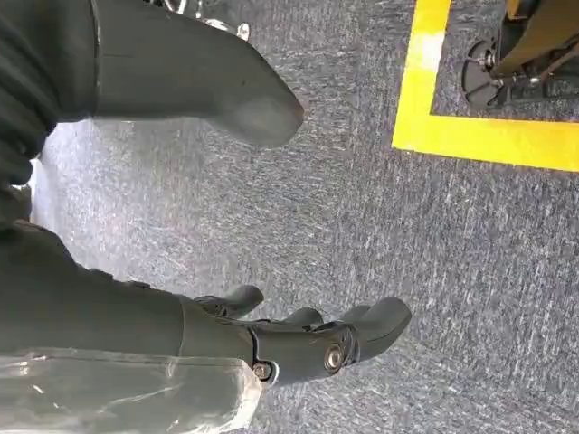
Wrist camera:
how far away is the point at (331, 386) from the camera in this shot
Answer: 77.4 centimetres
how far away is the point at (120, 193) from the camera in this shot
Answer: 144.4 centimetres
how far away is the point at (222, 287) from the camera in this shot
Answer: 102.4 centimetres
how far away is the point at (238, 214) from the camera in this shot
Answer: 96.2 centimetres
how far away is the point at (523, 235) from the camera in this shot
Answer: 52.3 centimetres
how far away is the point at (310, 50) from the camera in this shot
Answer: 77.4 centimetres
